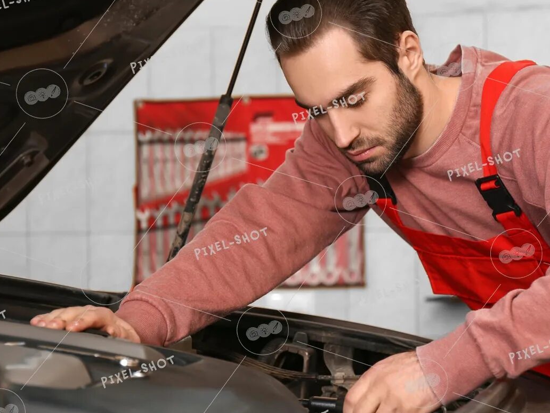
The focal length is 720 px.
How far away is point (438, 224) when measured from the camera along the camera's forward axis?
112cm

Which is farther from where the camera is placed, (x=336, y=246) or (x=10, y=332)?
(x=336, y=246)

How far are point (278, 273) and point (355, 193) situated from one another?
193mm

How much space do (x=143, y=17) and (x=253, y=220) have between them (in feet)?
1.18

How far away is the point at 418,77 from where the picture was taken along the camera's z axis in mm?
1043

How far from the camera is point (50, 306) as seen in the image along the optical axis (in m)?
1.06

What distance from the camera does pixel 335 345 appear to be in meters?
1.06

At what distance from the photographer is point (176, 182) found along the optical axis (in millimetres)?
3059

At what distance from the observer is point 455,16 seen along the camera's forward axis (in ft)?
9.48

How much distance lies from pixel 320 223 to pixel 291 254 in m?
0.07

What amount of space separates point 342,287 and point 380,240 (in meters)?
0.26

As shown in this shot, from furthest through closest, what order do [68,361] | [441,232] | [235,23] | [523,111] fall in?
[235,23] → [441,232] → [523,111] → [68,361]

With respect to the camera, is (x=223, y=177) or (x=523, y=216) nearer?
(x=523, y=216)

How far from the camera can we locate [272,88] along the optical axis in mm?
3028

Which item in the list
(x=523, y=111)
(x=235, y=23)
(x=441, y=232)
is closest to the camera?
(x=523, y=111)

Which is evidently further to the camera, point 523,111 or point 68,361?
point 523,111

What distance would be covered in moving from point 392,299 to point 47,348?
96.9 inches

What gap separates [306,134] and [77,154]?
201cm

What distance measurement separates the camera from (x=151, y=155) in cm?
303

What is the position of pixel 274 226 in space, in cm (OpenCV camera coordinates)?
(0, 3, 117)

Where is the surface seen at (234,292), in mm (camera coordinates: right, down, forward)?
(-62, 133, 1105)

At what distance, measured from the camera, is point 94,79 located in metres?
1.04

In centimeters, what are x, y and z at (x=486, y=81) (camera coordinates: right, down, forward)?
(30, -17, 101)
